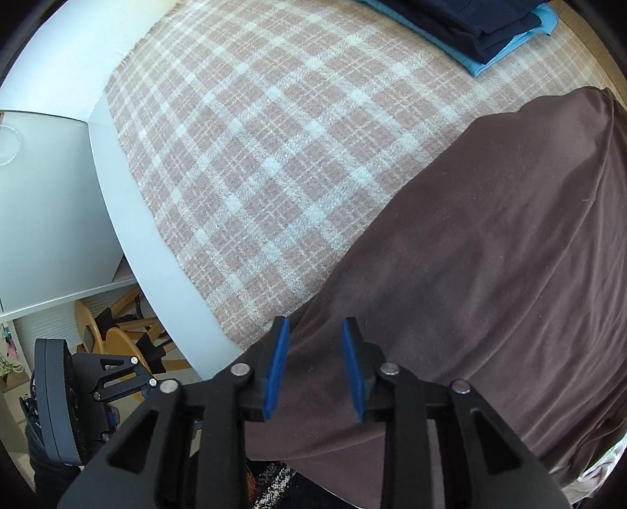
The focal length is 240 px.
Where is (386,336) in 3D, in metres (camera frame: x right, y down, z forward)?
(0.045, 0.045, 0.134)

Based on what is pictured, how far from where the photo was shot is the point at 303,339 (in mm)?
145

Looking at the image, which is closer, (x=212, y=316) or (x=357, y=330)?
(x=357, y=330)

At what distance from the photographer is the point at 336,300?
13.9cm

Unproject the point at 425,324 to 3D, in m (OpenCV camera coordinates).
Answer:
(0.069, 0.039, 0.131)

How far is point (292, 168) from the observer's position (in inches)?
5.95

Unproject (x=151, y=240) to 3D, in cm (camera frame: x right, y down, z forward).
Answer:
(-13.3, -1.8, 16.8)

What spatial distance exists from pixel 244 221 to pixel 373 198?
87 millimetres

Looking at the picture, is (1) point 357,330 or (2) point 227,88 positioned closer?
(1) point 357,330

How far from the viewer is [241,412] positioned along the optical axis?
0.207 ft

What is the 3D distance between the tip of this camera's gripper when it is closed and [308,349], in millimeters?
25

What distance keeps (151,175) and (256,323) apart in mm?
153

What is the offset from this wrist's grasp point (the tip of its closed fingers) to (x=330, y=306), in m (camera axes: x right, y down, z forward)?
(0.010, -0.010, 0.011)

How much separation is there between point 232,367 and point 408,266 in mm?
104

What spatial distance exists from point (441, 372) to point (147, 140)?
298mm

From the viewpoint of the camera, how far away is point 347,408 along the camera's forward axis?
0.15 metres

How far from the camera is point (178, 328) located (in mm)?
172

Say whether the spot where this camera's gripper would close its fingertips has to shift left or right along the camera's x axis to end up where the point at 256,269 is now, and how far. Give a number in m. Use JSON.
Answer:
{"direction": "left", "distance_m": 0.039}

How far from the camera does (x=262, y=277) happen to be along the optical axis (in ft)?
0.53

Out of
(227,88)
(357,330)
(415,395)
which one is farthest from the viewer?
(227,88)

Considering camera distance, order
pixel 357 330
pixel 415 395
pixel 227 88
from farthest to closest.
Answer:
pixel 227 88
pixel 357 330
pixel 415 395

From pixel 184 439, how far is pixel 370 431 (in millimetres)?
141

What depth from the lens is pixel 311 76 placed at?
142mm

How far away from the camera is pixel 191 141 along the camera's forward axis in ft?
0.51

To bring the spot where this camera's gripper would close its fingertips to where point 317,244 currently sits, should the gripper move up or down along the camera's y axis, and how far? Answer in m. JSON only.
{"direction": "up", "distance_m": 0.047}

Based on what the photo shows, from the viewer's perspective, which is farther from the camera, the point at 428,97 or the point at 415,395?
the point at 428,97

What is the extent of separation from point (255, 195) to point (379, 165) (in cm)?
8.5
